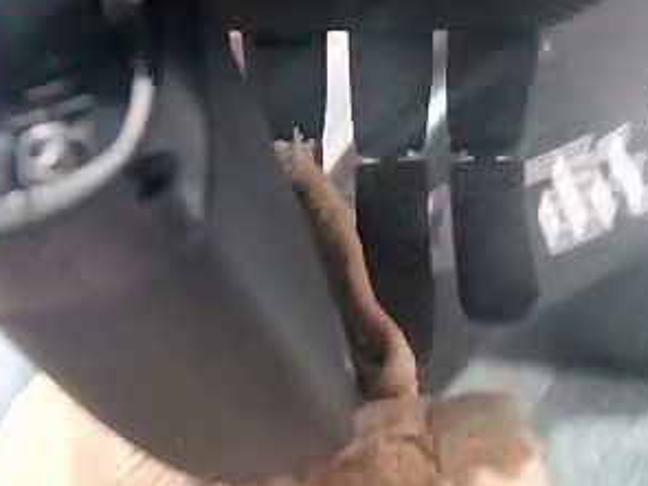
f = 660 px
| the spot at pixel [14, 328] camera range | 6.4 centimetres. |
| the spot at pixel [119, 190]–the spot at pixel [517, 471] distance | 9.0 centimetres. |
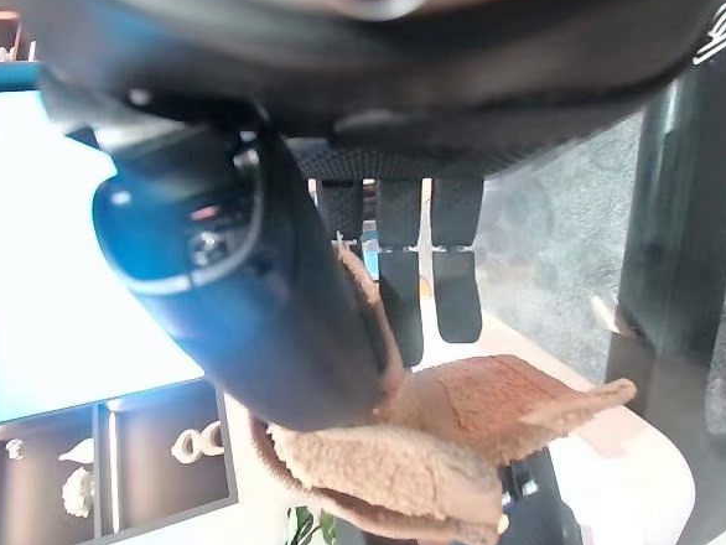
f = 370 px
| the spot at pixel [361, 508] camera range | 11.3 centimetres. |
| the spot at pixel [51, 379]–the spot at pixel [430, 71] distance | 178.9 centimetres. |
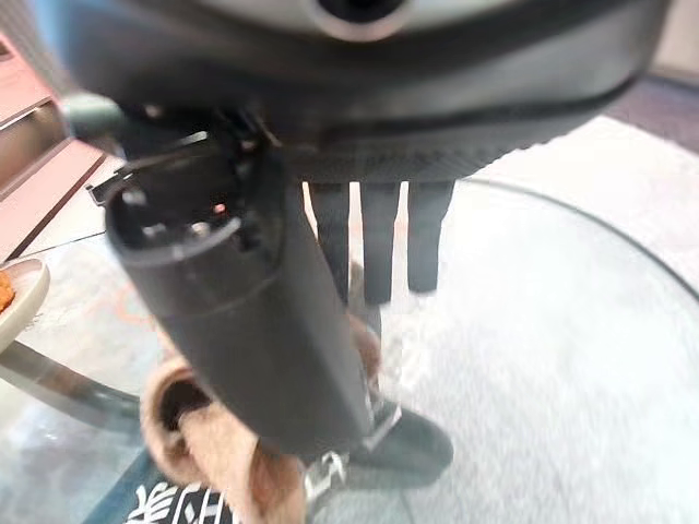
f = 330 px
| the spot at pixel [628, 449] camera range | 38.8 centimetres. |
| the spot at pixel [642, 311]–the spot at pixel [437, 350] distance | 30.7 centimetres. |
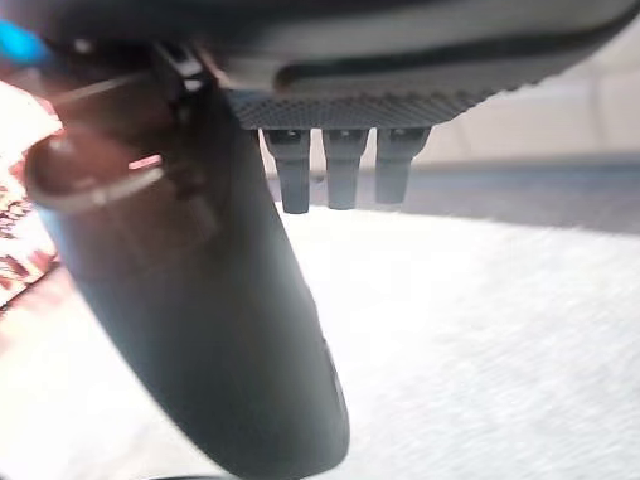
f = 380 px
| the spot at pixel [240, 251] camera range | 6.4 centimetres. |
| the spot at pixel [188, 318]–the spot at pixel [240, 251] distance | 1.5 centimetres. |
